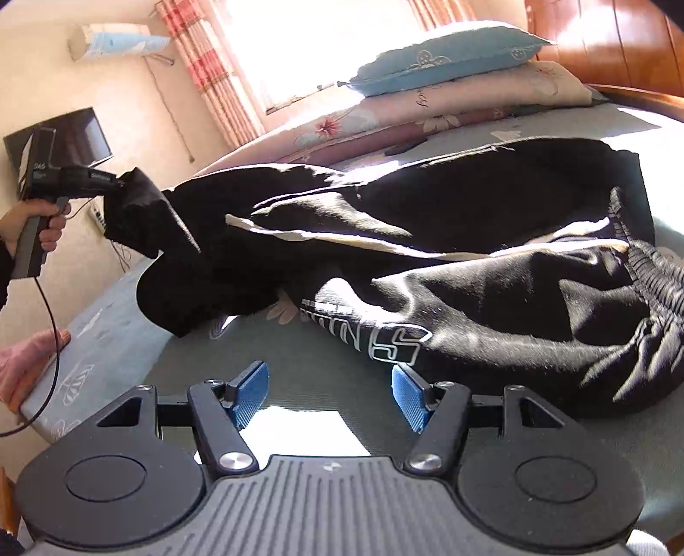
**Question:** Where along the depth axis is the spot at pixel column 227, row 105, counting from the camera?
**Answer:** About 236 centimeters

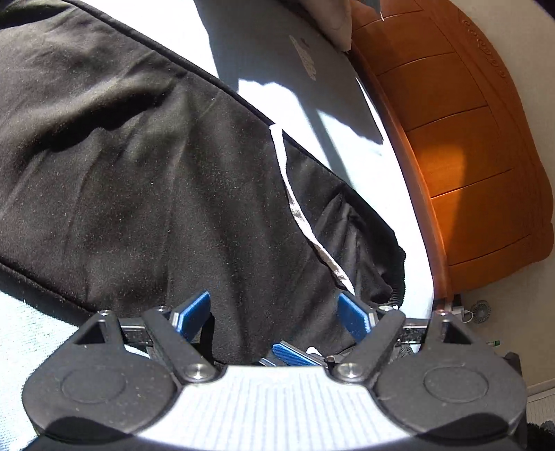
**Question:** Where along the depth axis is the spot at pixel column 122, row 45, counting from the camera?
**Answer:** About 15 centimeters

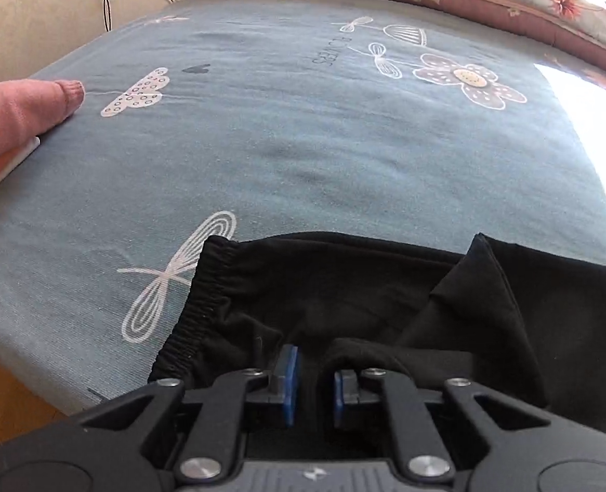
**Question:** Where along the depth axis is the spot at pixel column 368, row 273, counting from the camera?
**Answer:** About 25 centimeters

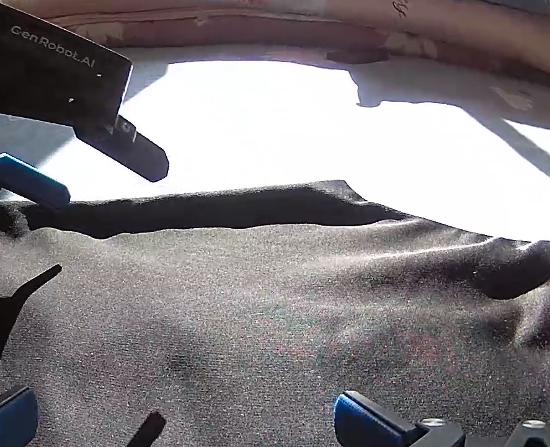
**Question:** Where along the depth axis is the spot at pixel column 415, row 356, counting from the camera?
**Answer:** About 19 centimeters

